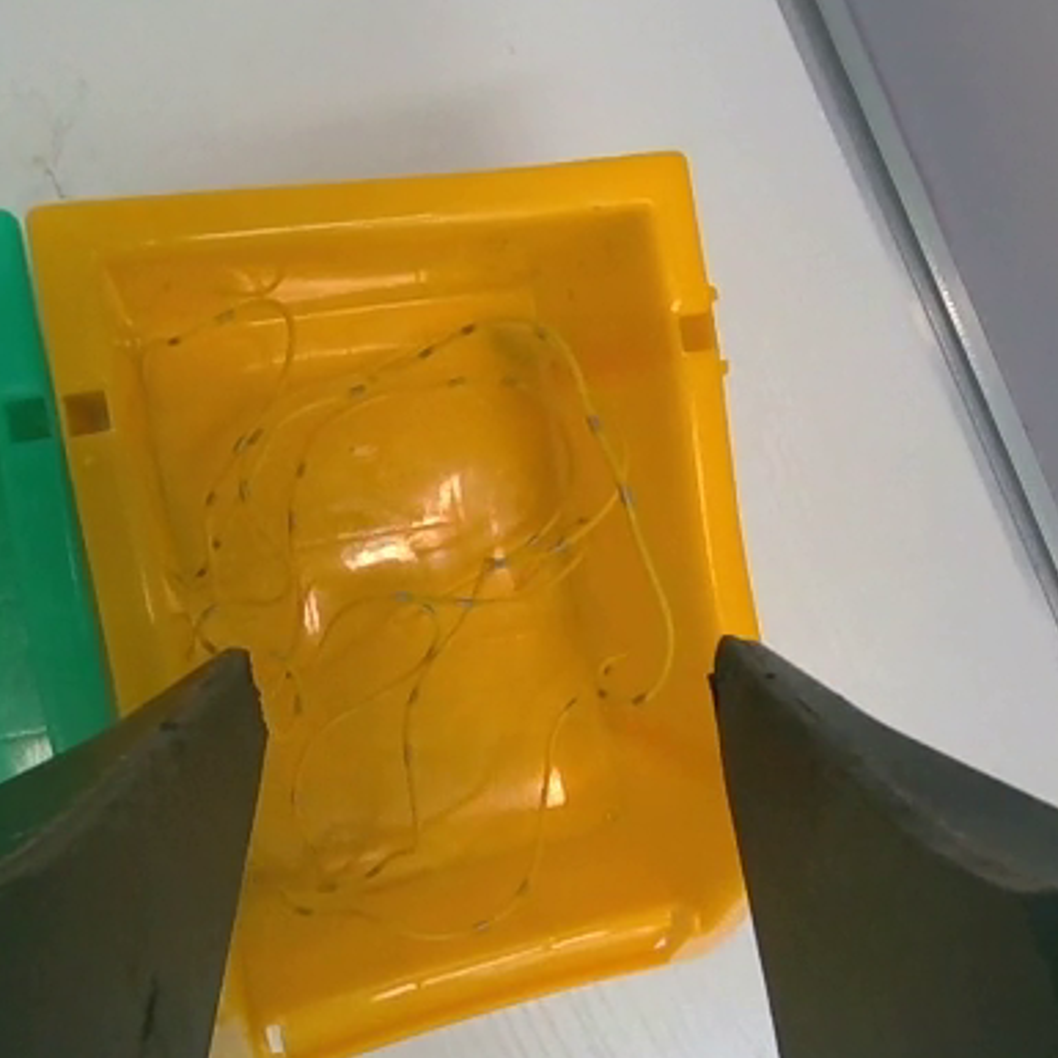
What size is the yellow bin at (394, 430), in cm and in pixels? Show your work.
Physical size ≈ 17.1 cm
Edges: (354, 184), (510, 1002)
Size in pixels = √((510 − 354)² + (1002 − 184)²) = 833 px
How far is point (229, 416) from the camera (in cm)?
25.1
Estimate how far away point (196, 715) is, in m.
0.12
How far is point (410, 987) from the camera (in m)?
0.23
